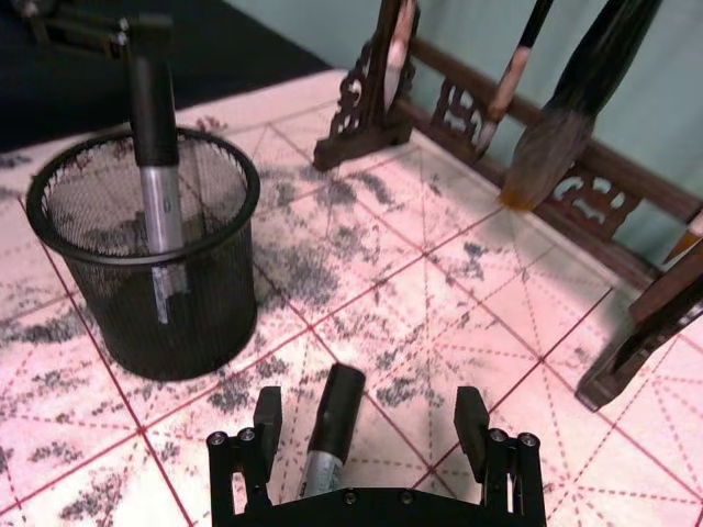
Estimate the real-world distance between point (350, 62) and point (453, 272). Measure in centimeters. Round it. 29 centimeters
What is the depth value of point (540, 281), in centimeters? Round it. 30 centimeters
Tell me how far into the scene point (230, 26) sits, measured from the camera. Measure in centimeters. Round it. 51 centimeters
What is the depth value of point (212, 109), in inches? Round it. 15 inches
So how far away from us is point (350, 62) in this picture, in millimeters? 462 millimeters
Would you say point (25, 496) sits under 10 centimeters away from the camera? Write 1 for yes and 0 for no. 0
